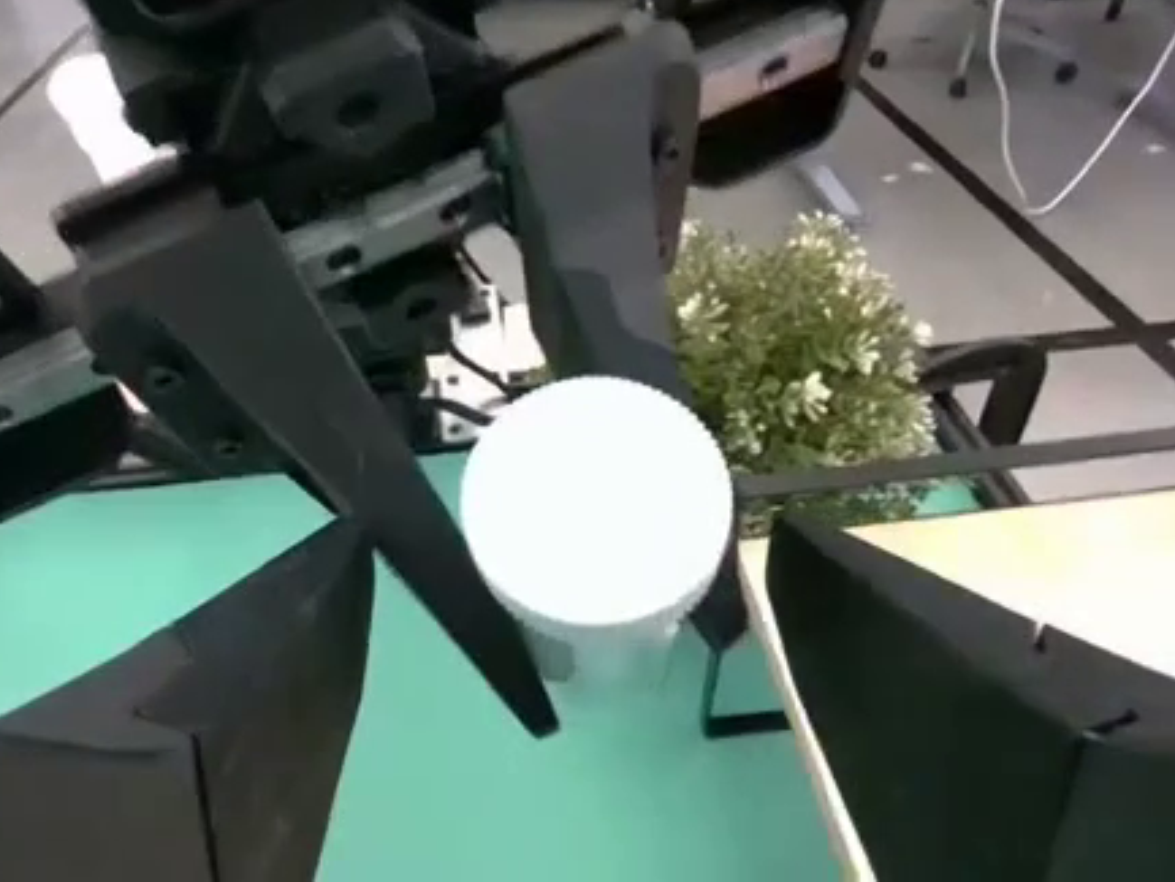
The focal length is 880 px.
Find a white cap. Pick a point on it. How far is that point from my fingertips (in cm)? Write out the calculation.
Where the fingertips would meet: at (569, 547), depth: about 10.9 cm
White cap: at (598, 487), depth: about 9.3 cm
Forward = object depth - fingertip depth = 9.3 - 10.9 = -1.6 cm
Right of the fingertips: about 0.2 cm
Down from the fingertips: about -0.9 cm
Total distance = sqrt(forward^2 + right^2 + down^2) = sqrt((-1.6)^2 + 0.2^2 + (-0.9)^2) = 1.8 cm
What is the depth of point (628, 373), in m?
0.126
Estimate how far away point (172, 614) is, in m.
0.524
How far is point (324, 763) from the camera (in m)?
0.085
